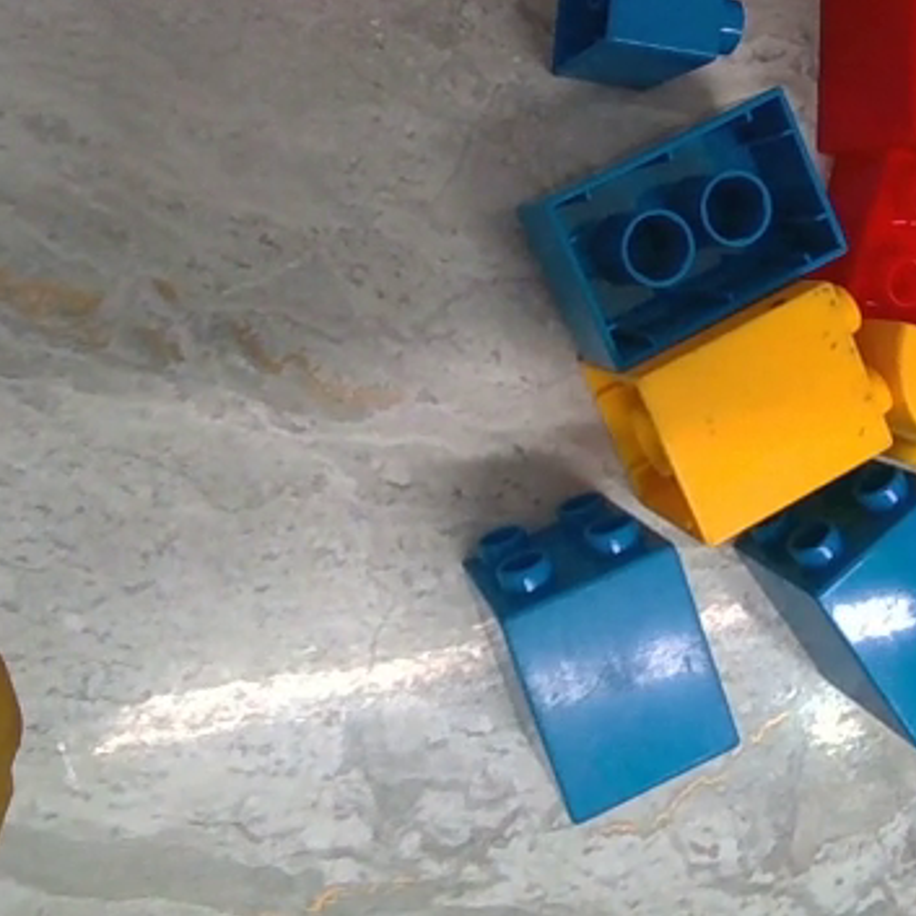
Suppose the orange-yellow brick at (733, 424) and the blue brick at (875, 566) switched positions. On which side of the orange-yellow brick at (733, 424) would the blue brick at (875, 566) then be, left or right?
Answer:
left
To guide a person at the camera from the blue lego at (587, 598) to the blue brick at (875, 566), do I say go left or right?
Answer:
right
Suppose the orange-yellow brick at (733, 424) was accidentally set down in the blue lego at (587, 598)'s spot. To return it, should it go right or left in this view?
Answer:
right
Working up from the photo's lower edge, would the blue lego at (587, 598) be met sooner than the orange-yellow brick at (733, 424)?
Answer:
yes
